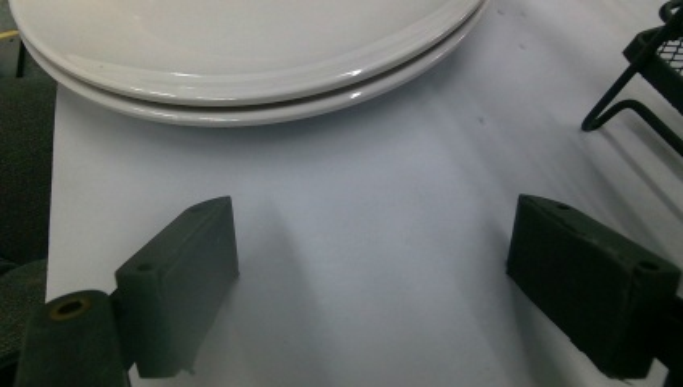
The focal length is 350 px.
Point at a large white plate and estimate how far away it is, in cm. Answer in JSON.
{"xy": [210, 52], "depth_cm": 14.1}
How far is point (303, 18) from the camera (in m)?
0.14
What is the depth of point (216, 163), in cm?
12.2
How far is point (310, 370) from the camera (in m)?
0.09
